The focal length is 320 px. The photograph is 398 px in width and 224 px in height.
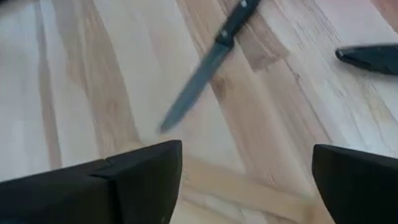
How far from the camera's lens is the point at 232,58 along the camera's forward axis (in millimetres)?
330

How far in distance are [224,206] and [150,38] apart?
0.208 metres

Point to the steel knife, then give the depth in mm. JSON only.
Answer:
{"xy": [217, 46], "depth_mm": 337}

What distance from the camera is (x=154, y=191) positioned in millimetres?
84

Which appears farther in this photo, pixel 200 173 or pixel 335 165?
pixel 200 173

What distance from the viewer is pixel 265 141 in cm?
28.8

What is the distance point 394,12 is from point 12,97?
44.3 cm

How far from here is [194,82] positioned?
333 mm

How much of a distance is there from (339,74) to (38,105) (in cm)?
34.0

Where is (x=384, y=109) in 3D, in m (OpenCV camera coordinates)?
(0.158, -0.002, 0.261)

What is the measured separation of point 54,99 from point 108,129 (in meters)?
0.092

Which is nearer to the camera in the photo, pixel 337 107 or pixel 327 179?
pixel 327 179

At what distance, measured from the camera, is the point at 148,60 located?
36.7 cm

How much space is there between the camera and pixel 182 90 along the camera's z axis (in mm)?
334

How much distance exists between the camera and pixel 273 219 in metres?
0.263

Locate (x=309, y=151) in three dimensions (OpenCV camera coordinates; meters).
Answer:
(0.095, 0.034, 0.272)

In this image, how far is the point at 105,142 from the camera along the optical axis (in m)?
0.347

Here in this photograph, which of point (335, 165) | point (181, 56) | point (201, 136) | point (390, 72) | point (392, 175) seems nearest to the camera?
point (392, 175)
